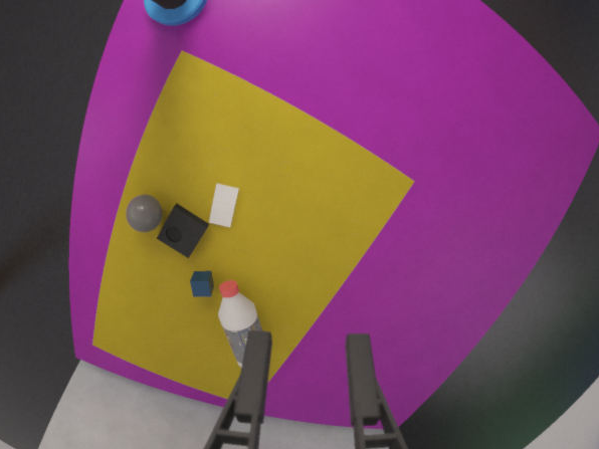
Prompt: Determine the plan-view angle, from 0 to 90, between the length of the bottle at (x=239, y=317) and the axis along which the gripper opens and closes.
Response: 81 degrees.

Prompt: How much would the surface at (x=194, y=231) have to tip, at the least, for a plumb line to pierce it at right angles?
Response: 0 degrees.

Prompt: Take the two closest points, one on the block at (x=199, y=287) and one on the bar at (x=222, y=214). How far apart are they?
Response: 88mm.

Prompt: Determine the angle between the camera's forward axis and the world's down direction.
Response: 23 degrees.

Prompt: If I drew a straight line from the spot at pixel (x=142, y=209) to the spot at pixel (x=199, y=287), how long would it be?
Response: 158mm.

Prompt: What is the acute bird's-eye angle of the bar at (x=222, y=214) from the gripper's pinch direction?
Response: 74 degrees.

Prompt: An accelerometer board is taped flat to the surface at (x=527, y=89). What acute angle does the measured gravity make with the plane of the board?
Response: 90 degrees.

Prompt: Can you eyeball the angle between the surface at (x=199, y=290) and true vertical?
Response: 90 degrees.

